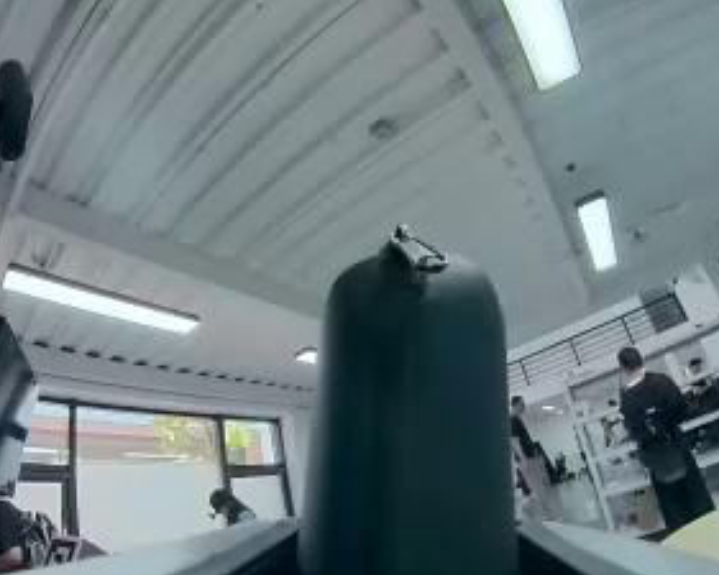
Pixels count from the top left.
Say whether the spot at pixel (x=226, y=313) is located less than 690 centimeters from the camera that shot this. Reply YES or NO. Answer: YES
